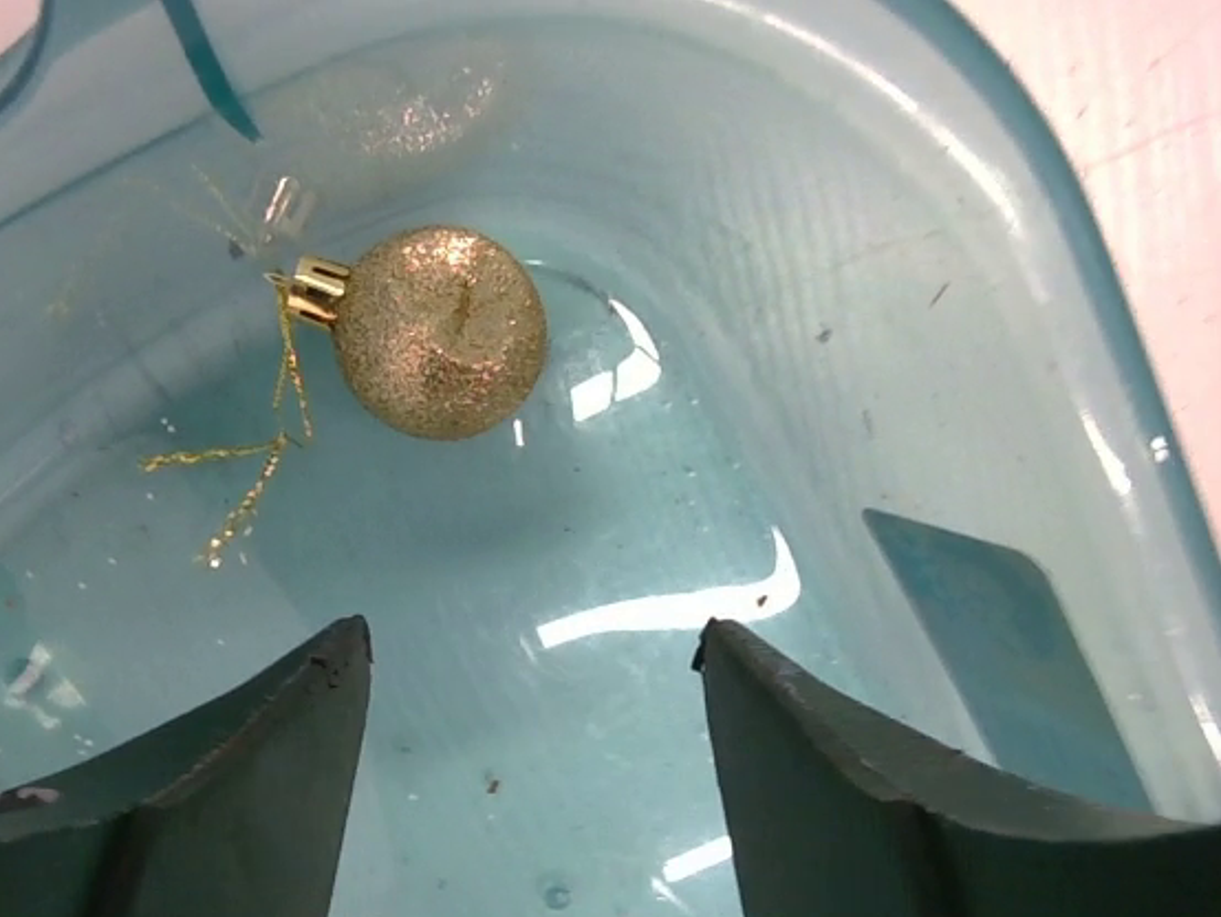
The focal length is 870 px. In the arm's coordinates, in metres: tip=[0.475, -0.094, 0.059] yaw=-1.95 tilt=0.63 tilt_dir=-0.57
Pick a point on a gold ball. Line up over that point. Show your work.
Gold ball: pixel (441, 325)
Going straight down, the gripper lands at: (510, 566)
Gap right in the image ≈ -0.014 m
Gap up in the image ≈ 0.051 m
Image right, in the arm's axes = (cos(yaw), sin(yaw)) = (cos(-1.95), sin(-1.95)) = (-0.370, -0.929)
Image up, in the arm's axes = (-sin(yaw), cos(yaw)) = (0.929, -0.370)
Move = gap right · image right + gap up · image up = -0.014 · (-0.370, -0.929) + 0.051 · (0.929, -0.370) = (0.053, -0.006) m
Target = tip + move = (0.475, -0.094) + (0.053, -0.006) = (0.528, -0.100) m
Length of the move = √(0.053² + (-0.006)²) = 0.053 m
Lined up already (within 0.02 m)? 0.053 ≥ 0.02, so no
